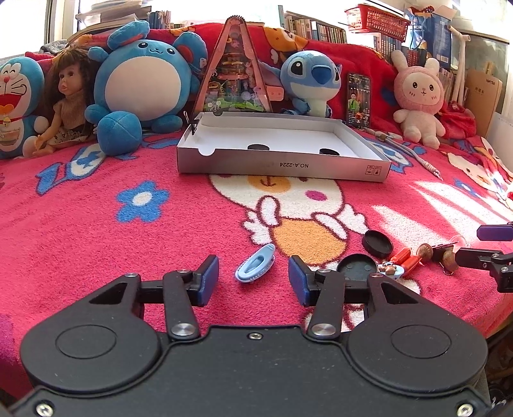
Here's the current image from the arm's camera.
Input: x, y, z in inches of the blue clip relative to the camera (x forward, y left, z up)?
Output: (6.8, 0.0, -1.9)
